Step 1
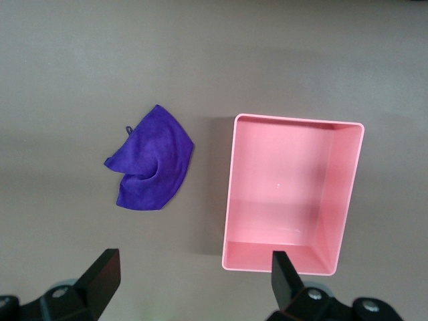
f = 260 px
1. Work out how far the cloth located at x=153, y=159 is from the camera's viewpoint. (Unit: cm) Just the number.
56.3
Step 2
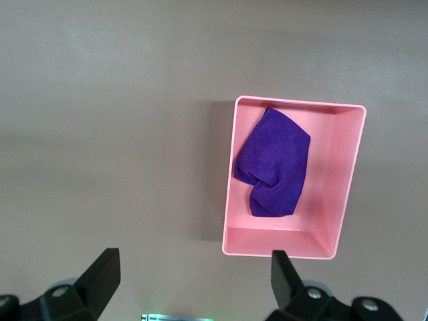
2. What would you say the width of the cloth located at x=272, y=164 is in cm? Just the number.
16.0
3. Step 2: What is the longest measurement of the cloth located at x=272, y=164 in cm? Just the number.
23.9
